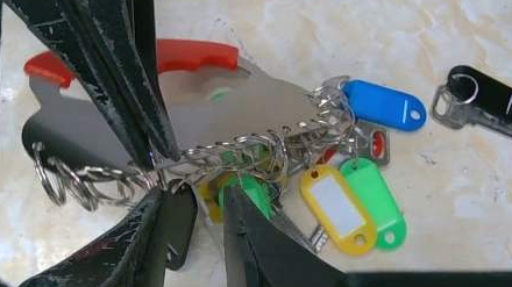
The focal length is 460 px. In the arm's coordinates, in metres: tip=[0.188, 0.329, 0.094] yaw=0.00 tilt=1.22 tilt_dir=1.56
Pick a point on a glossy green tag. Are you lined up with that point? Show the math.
Glossy green tag: at (363, 176)
Going straight down, the gripper lands at: (194, 231)
Offset right in the image ≈ 0.086 m
Offset up in the image ≈ 0.028 m
Image right, in the arm's axes = (cos(yaw), sin(yaw)) = (cos(0.00), sin(0.00)) = (1.000, 0.000)
Image up, in the arm's axes = (-sin(yaw), cos(yaw)) = (0.000, 1.000)
Move = offset right * image right + offset up * image up = 0.086 * (1.000, 0.000) + 0.028 * (0.000, 1.000) = (0.086, 0.028) m
Goal = tip + move = (0.188, 0.329) + (0.086, 0.028) = (0.274, 0.357) m
Distance to move = sqrt(0.086^2 + 0.028^2) = 0.090 m
Lined up (within 0.02 m)? 0.090 >= 0.02, so no
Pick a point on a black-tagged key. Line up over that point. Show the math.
Black-tagged key: at (474, 88)
Going straight down, the gripper lands at: (194, 231)
Offset right in the image ≈ 0.153 m
Offset up in the image ≈ 0.078 m
Image right, in the arm's axes = (cos(yaw), sin(yaw)) = (cos(0.00), sin(0.00)) = (1.000, 0.000)
Image up, in the arm's axes = (-sin(yaw), cos(yaw)) = (0.000, 1.000)
Move = offset right * image right + offset up * image up = 0.153 * (1.000, 0.000) + 0.078 * (0.000, 1.000) = (0.153, 0.078) m
Goal = tip + move = (0.188, 0.329) + (0.153, 0.078) = (0.341, 0.407) m
Distance to move = sqrt(0.153^2 + 0.078^2) = 0.172 m
Lined up before moving (within 0.02 m)? 0.172 >= 0.02, so no
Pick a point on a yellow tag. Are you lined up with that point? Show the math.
Yellow tag: at (347, 222)
Going straight down, the gripper lands at: (194, 231)
Offset right in the image ≈ 0.076 m
Offset up in the image ≈ 0.005 m
Image right, in the arm's axes = (cos(yaw), sin(yaw)) = (cos(0.00), sin(0.00)) = (1.000, 0.000)
Image up, in the arm's axes = (-sin(yaw), cos(yaw)) = (0.000, 1.000)
Move = offset right * image right + offset up * image up = 0.076 * (1.000, 0.000) + 0.005 * (0.000, 1.000) = (0.076, 0.005) m
Goal = tip + move = (0.188, 0.329) + (0.076, 0.005) = (0.264, 0.334) m
Distance to move = sqrt(0.076^2 + 0.005^2) = 0.076 m
Lined up (within 0.02 m)? 0.076 >= 0.02, so no
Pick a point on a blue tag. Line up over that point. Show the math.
Blue tag: at (378, 103)
Going straight down, the gripper lands at: (194, 231)
Offset right in the image ≈ 0.098 m
Offset up in the image ≈ 0.068 m
Image right, in the arm's axes = (cos(yaw), sin(yaw)) = (cos(0.00), sin(0.00)) = (1.000, 0.000)
Image up, in the arm's axes = (-sin(yaw), cos(yaw)) = (0.000, 1.000)
Move = offset right * image right + offset up * image up = 0.098 * (1.000, 0.000) + 0.068 * (0.000, 1.000) = (0.098, 0.068) m
Goal = tip + move = (0.188, 0.329) + (0.098, 0.068) = (0.286, 0.397) m
Distance to move = sqrt(0.098^2 + 0.068^2) = 0.119 m
Lined up before moving (within 0.02 m)? 0.119 >= 0.02, so no
